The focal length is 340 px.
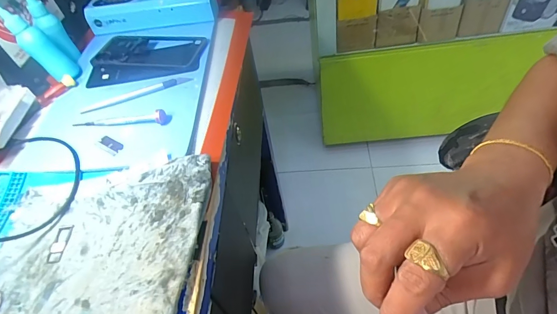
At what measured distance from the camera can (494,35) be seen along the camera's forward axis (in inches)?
41.21

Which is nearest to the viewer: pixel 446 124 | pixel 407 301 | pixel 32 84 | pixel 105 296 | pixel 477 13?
pixel 407 301

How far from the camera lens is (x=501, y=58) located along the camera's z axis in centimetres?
111.4

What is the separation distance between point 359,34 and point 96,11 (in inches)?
28.73

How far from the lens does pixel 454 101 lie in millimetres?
1258

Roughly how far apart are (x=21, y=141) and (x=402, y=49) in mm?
1007

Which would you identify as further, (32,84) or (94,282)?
(32,84)

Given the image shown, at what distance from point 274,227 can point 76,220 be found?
79.4cm

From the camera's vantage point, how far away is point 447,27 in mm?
1020

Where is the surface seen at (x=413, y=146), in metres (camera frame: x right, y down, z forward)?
(0.542, -0.041, 1.374)

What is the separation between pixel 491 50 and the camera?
42.99 inches

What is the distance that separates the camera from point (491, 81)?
118.8 cm

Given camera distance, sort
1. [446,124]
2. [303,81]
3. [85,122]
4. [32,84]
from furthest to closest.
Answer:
[303,81] > [446,124] > [32,84] > [85,122]

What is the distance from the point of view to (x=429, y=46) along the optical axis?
1.066m

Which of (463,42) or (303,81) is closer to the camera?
(463,42)

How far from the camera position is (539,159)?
0.256 metres

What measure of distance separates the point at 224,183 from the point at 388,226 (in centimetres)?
23.8

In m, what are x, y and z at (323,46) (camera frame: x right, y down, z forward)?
(0.168, -0.408, 1.268)

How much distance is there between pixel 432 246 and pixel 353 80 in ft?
3.363

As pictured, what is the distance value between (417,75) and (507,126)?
0.931 meters

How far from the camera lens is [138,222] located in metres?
0.335

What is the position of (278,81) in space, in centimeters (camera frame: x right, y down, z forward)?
(0.1, -39.7, 181.4)

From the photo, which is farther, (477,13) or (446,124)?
(446,124)
